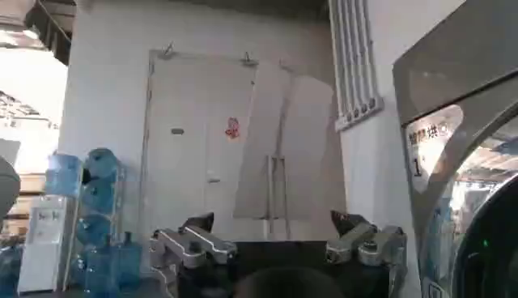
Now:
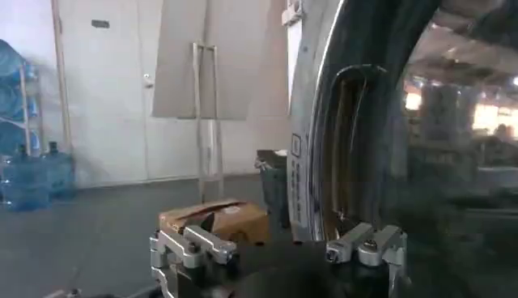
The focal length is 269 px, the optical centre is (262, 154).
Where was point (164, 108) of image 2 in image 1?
[242, 209]
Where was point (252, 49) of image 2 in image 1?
[315, 156]
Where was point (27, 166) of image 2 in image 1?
[108, 255]
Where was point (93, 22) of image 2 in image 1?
[172, 130]
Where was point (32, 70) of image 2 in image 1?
[122, 170]
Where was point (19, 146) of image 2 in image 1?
[105, 237]
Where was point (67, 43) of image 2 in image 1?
[151, 147]
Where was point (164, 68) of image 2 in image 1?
[245, 177]
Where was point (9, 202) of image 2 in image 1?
[88, 291]
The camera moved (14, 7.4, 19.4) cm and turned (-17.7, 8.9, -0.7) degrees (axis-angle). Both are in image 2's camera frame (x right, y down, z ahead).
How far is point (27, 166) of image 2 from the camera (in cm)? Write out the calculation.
Same point in image 1: (108, 255)
Lens distortion: small
With the camera's turn undone = (108, 255) rotated by (17.7, -8.9, 0.7) degrees = (59, 171)
Parallax in x = 59 - 27 = 32 px
Pixels from centre = 59 - 262 = -203 px
Depth = (focal length * move right - pixels from centre * move ahead) / parallax = (269 * 14 - (-203) * 19.4) / 32 = (3766 - (-3938.2)) / 32 = 7704.2 / 32 = 240.8 cm
